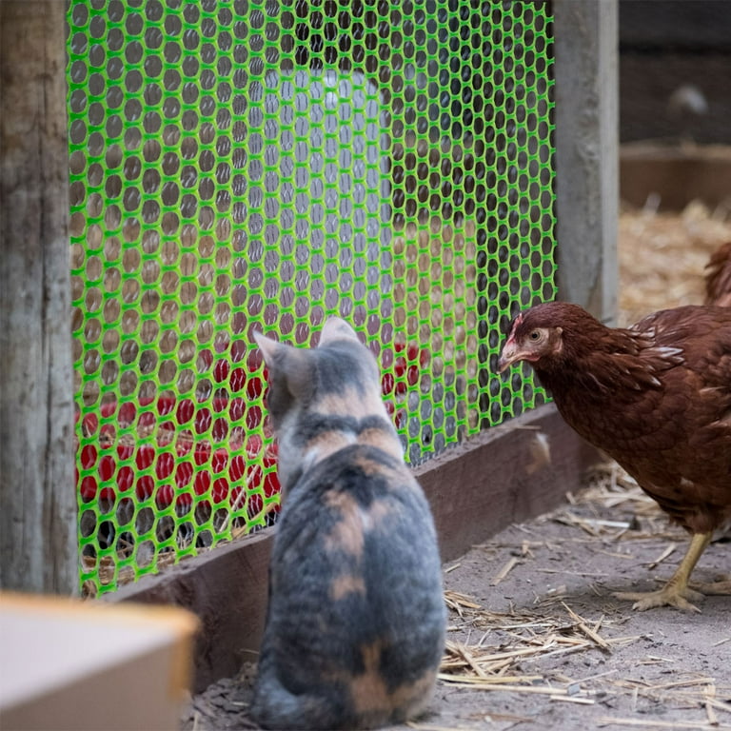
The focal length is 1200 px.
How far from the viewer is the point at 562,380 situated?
11.4 ft

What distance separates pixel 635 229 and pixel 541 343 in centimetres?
483

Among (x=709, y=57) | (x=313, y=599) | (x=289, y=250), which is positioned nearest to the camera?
(x=313, y=599)

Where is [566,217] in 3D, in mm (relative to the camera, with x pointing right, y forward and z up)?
(747, 4457, 549)

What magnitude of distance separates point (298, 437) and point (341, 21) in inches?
51.2

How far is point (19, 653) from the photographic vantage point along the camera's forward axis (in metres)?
1.60

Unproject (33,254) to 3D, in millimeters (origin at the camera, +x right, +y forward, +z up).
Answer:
(-635, 2299, 212)

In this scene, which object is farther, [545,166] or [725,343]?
[545,166]

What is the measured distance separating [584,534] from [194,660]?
6.18 ft

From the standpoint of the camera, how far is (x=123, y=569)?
109 inches

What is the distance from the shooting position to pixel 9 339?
2.30 meters

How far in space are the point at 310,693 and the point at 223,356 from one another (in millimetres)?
888

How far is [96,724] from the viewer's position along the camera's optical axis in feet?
5.36

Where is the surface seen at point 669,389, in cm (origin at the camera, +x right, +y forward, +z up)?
(86, 340, -7)

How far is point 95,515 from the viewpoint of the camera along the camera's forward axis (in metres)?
2.72

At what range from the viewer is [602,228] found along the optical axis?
4488 millimetres

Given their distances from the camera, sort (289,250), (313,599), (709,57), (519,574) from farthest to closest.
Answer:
(709,57), (519,574), (289,250), (313,599)

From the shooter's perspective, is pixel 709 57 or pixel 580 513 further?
pixel 709 57

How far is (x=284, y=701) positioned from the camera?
95.8 inches

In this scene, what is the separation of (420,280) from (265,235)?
0.90m

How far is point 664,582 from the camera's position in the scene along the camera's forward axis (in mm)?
3758

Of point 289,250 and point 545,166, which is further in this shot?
point 545,166

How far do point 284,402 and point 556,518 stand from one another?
1.94m
